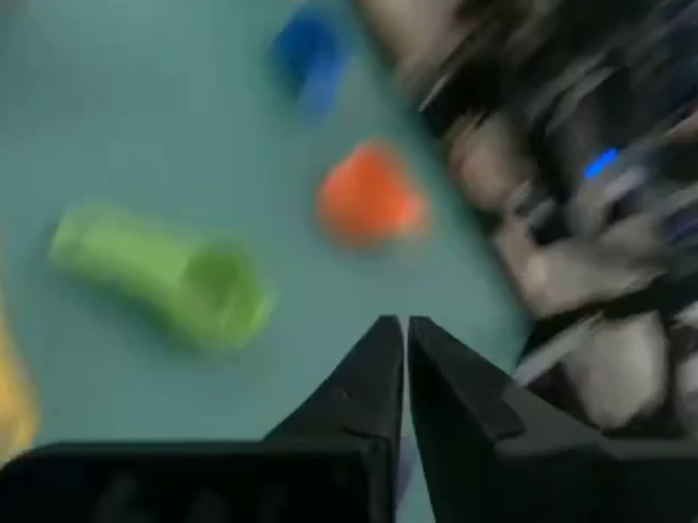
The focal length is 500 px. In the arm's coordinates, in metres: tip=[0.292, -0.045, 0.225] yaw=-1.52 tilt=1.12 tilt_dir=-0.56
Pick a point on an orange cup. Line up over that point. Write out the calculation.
Orange cup: at (371, 199)
Going straight down, the gripper lands at: (20, 431)
Error right in the image ≈ 0.217 m
Error up in the image ≈ 0.221 m
Image right, in the arm's axes = (cos(yaw), sin(yaw)) = (cos(-1.52), sin(-1.52)) = (0.051, -0.999)
Image up, in the arm's axes = (-sin(yaw), cos(yaw)) = (0.999, 0.051)
Move = error right × image right + error up × image up = 0.217 × (0.051, -0.999) + 0.221 × (0.999, 0.051) = (0.232, -0.206) m
Goal = tip + move = (0.292, -0.045) + (0.232, -0.206) = (0.524, -0.251) m
Length of the move = √(0.232² + (-0.206)²) = 0.310 m
Already lined up (within 0.02 m)? 0.310 ≥ 0.02, so no
